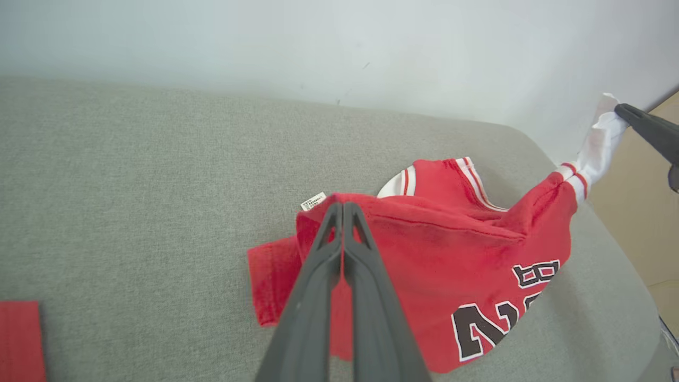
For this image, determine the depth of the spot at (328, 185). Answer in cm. 28.0
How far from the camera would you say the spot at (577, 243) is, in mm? 409
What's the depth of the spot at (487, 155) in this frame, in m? 0.469
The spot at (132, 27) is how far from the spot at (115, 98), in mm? 172
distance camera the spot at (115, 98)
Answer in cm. 27.4
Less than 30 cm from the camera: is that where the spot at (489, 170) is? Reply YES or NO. NO
